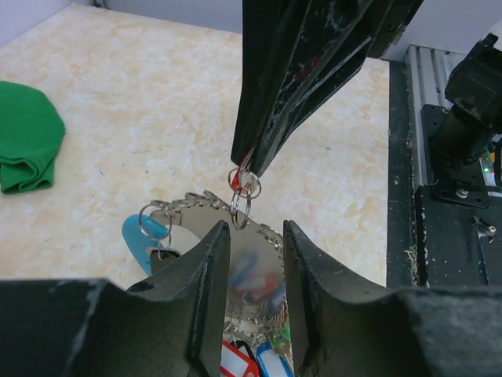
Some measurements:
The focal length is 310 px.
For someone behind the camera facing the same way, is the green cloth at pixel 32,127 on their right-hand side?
no
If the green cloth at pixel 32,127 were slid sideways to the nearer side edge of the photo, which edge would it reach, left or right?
left
